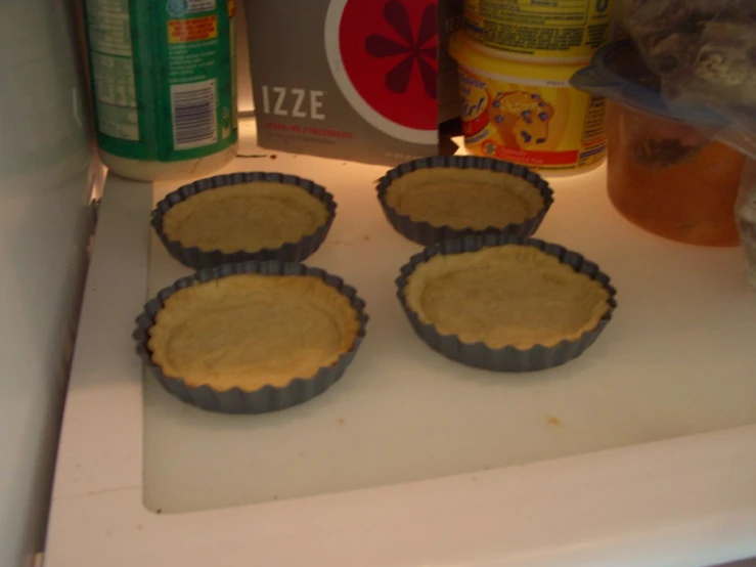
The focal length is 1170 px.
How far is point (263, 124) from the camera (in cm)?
79.2
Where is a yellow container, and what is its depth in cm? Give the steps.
Location: (527, 112)
Edges: (449, 50), (605, 155)
Apparent size = sqrt((605 - 449)^2 + (155 - 50)^2) = 188 px
Physical size: about 12.0 cm
Depth = focal length * physical size / apparent size = 1170 * 12.0 / 188 = 74.7 cm
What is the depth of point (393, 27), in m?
0.730
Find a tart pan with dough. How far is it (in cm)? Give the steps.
Location: (251, 335)
Edges: (138, 347), (365, 324)
Apparent size = sqrt((365 - 138)^2 + (347 - 324)^2) = 228 px
Physical size: about 12.0 cm
Depth = focal length * physical size / apparent size = 1170 * 12.0 / 228 = 61.6 cm
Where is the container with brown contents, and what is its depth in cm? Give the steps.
Location: (663, 155)
Edges: (599, 52), (720, 245)
Apparent size = sqrt((720 - 599)^2 + (245 - 52)^2) = 228 px
Physical size: about 13.2 cm
Depth = focal length * physical size / apparent size = 1170 * 13.2 / 228 = 67.7 cm
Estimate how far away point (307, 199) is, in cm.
72.3
